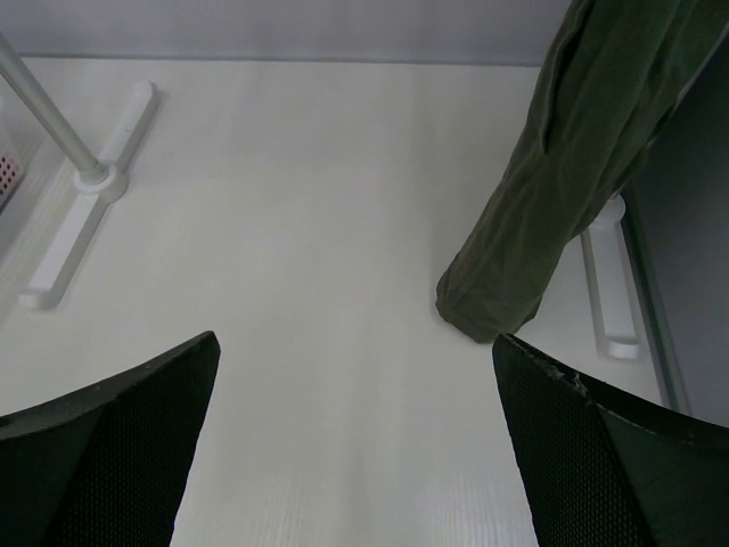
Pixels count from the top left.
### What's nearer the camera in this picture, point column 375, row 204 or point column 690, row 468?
point column 690, row 468

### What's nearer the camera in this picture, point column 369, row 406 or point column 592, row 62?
point column 592, row 62

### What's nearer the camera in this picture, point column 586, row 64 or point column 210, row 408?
point column 586, row 64

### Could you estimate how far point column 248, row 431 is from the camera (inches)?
about 16.9in

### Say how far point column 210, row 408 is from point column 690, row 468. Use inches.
about 17.4in

